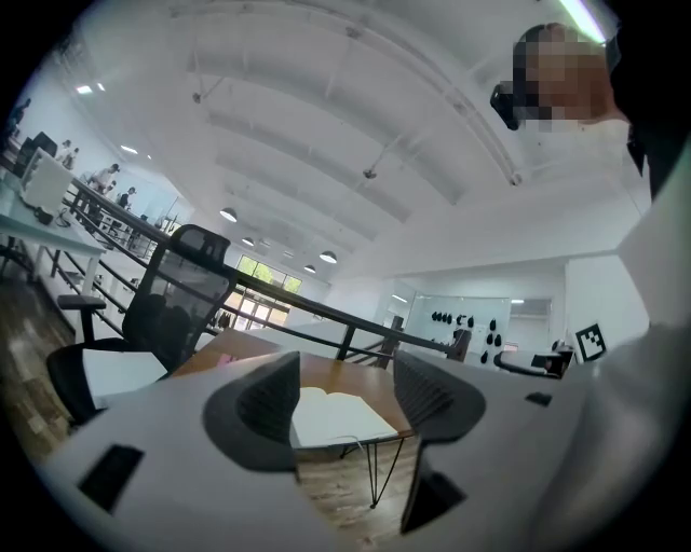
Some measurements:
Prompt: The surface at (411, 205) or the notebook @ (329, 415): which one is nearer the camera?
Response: the notebook @ (329, 415)

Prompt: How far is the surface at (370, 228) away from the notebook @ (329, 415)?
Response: ~497.5 centimeters

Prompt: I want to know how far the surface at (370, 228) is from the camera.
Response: ~491.0 centimeters

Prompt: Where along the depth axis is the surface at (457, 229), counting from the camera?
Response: ~250.4 centimeters

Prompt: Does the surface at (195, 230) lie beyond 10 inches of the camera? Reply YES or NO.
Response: YES

